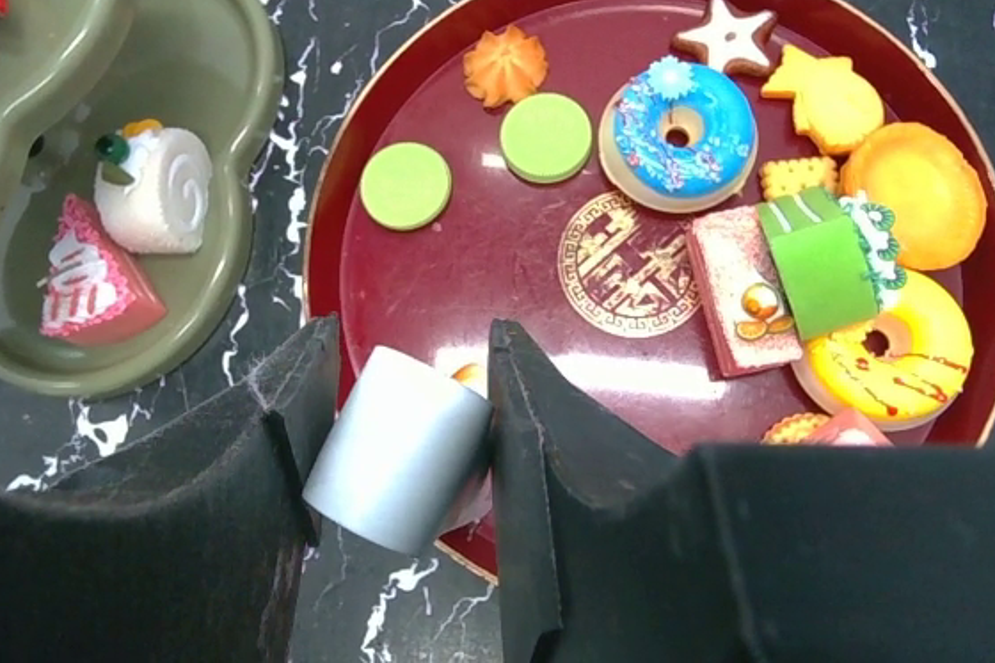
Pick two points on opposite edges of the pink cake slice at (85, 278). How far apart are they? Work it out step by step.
Physical size ≈ 4.4 cm
Opposite edges: (43, 310), (123, 251)
Apparent size = √((123 - 43)² + (310 - 251)²) = 99 px
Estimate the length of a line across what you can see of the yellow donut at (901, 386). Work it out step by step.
Physical size ≈ 6.4 cm
Opposite edges: (828, 410), (962, 314)
Apparent size = √((962 - 828)² + (410 - 314)²) = 165 px
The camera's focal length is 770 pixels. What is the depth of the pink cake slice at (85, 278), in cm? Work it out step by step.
Depth = focal length · physical size / apparent size = 770 · 4.4 / 99 = 34.2 cm
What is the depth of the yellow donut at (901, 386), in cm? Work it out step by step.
Depth = focal length · physical size / apparent size = 770 · 6.4 / 165 = 29.9 cm
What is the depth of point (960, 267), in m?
0.326
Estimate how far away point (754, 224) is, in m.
0.319
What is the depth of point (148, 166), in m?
0.354
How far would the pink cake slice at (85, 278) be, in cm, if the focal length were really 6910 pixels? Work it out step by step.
Depth = focal length · physical size / apparent size = 6910 · 4.4 / 99 = 307.1 cm
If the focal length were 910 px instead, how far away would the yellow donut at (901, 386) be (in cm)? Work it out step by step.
Depth = focal length · physical size / apparent size = 910 · 6.4 / 165 = 35.3 cm
